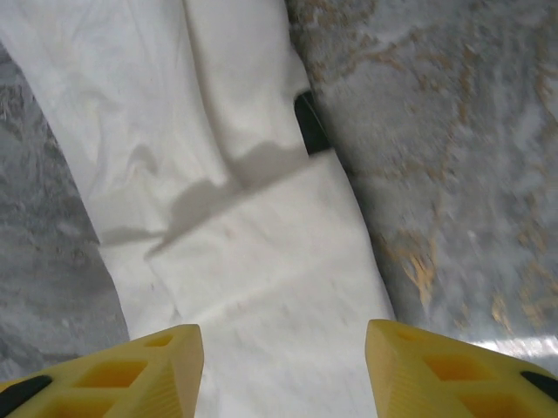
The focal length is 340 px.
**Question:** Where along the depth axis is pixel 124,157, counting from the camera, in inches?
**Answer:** 9.6 inches

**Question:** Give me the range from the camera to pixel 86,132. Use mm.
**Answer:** 257 millimeters

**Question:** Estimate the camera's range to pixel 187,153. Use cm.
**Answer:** 20.2 centimeters

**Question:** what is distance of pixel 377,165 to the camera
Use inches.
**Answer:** 6.6 inches

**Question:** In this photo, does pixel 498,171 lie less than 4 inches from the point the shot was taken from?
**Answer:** no

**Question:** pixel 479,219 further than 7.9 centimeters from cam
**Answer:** yes

